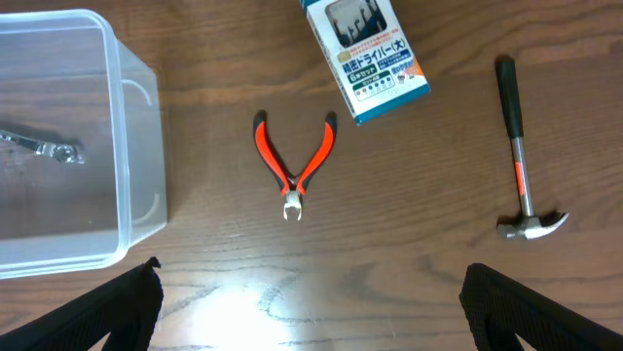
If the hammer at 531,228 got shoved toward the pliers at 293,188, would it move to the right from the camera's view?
no
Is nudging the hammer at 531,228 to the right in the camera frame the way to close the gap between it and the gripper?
no
